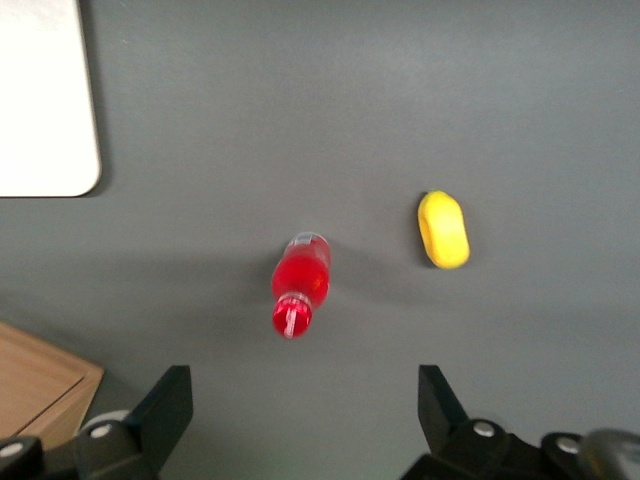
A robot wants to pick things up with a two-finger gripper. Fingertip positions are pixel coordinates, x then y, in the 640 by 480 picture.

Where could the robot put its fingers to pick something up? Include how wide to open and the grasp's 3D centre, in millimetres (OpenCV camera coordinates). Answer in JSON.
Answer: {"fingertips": [[268, 288], [324, 306]], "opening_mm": 45, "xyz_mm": [-22, 44, 295]}

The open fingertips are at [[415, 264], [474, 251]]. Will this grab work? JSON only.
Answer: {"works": true}

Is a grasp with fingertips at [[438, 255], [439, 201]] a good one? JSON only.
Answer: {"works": false, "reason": "too_narrow"}

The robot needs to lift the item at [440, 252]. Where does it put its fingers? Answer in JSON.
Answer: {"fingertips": [[412, 235], [465, 222]]}

